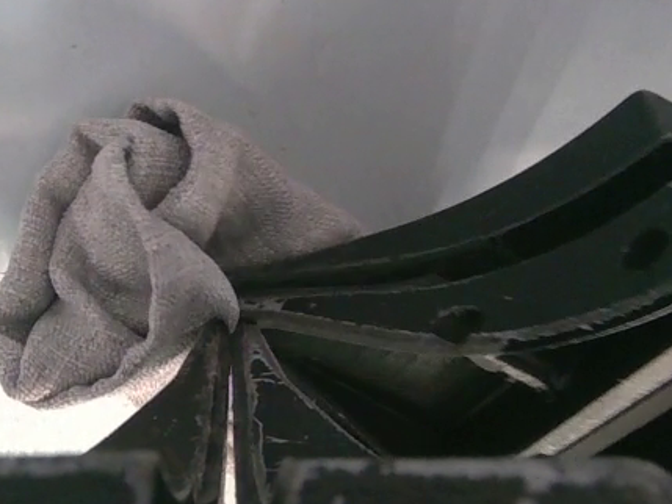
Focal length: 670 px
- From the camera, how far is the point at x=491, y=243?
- Approximately 13.6 centimetres.
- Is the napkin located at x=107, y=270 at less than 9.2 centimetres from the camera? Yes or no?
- No.
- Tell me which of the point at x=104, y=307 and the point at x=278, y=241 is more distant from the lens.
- The point at x=278, y=241.
